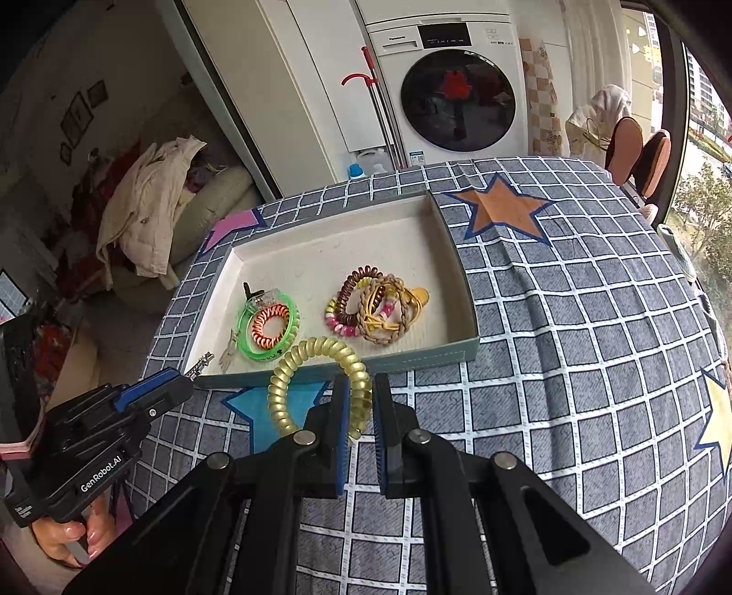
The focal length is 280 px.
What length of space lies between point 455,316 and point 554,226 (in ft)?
0.608

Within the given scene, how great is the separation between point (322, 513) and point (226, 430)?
0.128 m

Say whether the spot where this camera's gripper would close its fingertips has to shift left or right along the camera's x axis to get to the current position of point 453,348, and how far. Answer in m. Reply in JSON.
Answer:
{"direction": "right", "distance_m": 0.068}

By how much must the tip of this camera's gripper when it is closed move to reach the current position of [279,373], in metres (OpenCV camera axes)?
(-0.039, -0.007, 0.002)

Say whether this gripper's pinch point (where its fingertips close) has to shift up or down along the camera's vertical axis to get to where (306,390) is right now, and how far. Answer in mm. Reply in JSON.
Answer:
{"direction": "down", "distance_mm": 33}

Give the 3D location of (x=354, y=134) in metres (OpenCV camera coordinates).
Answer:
(-0.017, -0.845, 1.141)

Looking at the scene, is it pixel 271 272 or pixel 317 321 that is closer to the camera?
pixel 317 321

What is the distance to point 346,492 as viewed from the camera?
0.180 metres

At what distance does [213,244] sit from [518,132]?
1.283 m

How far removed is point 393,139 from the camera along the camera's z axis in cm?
103.6

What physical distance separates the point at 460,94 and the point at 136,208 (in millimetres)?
1398

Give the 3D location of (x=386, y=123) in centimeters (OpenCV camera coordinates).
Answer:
(11.1, -74.4, 92.1)

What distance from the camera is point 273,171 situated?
40.75 inches

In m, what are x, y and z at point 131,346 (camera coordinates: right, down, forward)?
(-1.403, 0.207, 1.324)

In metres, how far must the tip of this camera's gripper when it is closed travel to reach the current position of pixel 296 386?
0.135

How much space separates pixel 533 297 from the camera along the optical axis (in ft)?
0.722

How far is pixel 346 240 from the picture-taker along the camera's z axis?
0.349m

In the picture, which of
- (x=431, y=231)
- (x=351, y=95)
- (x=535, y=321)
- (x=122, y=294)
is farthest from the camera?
(x=122, y=294)

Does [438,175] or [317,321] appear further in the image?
[438,175]

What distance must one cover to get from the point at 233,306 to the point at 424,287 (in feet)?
0.792

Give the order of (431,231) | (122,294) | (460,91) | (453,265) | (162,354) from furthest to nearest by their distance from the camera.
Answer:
(122,294)
(460,91)
(162,354)
(431,231)
(453,265)

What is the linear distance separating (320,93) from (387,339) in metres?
1.207

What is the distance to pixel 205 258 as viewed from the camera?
1.528 feet

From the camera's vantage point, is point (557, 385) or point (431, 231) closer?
point (557, 385)

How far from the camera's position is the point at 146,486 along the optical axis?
0.722 ft

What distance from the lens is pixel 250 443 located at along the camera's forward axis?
0.226 meters

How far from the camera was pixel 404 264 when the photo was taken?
0.971ft
